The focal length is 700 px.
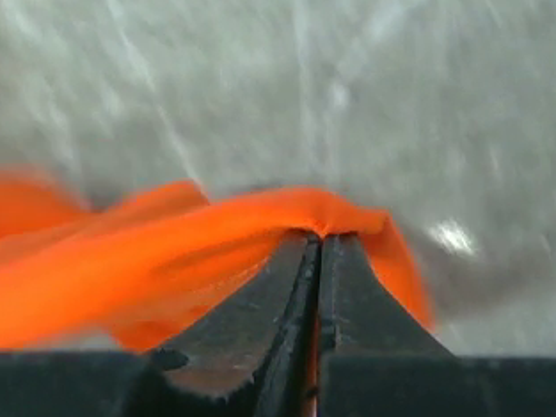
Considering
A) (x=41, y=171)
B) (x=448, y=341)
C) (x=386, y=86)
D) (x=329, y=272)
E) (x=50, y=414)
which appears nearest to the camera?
(x=50, y=414)

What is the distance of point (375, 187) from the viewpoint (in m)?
0.500

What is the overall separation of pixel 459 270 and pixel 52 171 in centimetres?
38.9

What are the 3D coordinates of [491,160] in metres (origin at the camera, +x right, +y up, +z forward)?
(0.144, 0.032, 0.460)

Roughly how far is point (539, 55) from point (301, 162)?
19.1 centimetres

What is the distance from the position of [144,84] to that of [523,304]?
36.4 centimetres

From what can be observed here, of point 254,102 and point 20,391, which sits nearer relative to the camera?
point 20,391

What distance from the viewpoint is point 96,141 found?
637 mm

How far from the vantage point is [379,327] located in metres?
0.087

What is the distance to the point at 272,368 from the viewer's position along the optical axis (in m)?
0.074

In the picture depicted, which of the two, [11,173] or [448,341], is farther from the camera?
[11,173]

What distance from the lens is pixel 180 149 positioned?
590 millimetres

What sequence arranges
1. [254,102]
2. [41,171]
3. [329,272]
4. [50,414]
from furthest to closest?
[41,171] > [254,102] > [329,272] > [50,414]

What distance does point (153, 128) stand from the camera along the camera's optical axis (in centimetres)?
60.6

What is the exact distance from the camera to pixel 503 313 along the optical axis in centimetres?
45.0

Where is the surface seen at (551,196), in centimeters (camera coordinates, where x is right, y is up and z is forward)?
(17.8, 0.8, 43.9)

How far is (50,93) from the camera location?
0.671m

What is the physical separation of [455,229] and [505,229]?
3.4 cm

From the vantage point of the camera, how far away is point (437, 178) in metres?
0.478

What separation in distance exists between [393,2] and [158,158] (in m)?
0.236

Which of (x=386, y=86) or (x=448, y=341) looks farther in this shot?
(x=386, y=86)

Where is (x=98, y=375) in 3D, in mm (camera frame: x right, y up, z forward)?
(-8, -8, 35)

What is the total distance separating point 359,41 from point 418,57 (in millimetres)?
49
